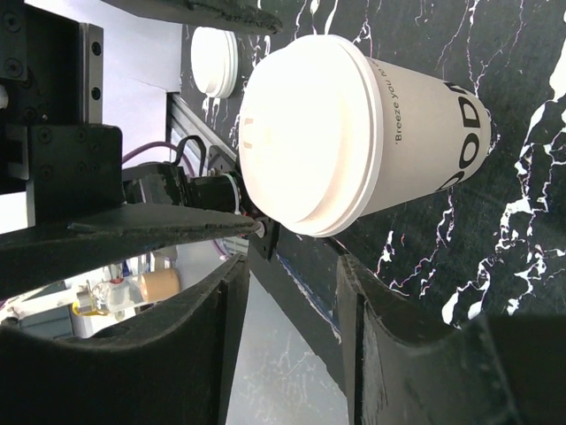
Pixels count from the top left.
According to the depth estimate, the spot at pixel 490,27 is 20.4 cm from the camera.
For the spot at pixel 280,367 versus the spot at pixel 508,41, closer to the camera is the spot at pixel 508,41.
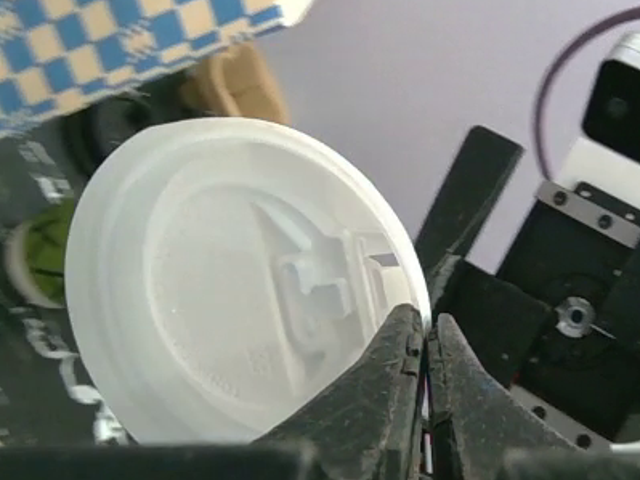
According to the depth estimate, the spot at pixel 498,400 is 8.9 cm from the camera.
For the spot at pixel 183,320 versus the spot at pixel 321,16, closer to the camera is the spot at pixel 183,320.
